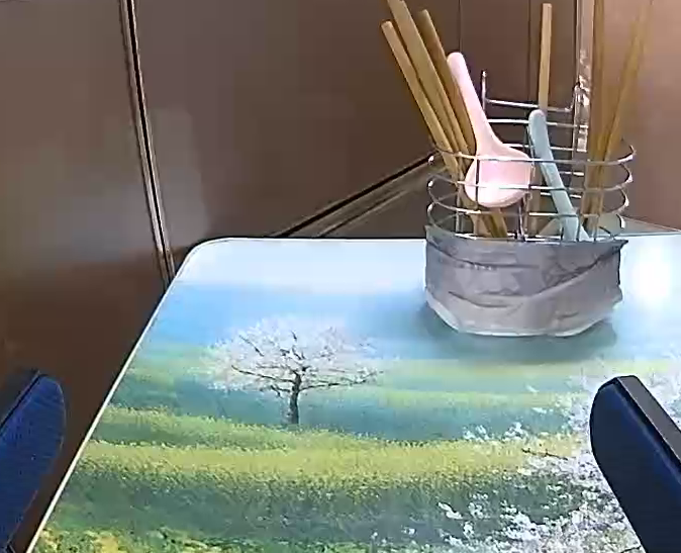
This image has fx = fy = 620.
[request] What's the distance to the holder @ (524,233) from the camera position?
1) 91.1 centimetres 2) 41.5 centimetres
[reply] 2
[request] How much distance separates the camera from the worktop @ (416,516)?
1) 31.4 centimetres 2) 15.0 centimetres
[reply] 1
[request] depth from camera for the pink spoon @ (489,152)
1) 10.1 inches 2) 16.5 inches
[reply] 2
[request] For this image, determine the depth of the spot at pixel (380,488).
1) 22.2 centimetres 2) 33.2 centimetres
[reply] 2
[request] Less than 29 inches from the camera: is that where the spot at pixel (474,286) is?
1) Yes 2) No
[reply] 1
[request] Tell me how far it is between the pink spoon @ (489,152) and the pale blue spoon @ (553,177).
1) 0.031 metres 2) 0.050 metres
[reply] 2
